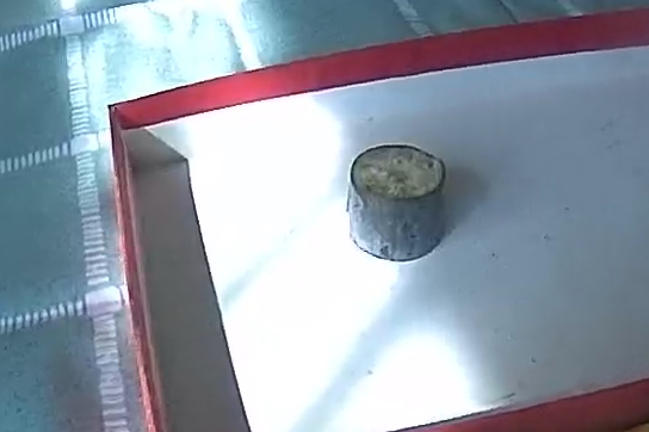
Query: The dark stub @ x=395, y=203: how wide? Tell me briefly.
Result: roughly 3.5 centimetres
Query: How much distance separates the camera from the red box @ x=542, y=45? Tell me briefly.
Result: It's roughly 37.4 centimetres from the lens.
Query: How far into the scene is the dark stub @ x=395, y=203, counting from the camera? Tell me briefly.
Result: Somewhere near 30.3 centimetres.
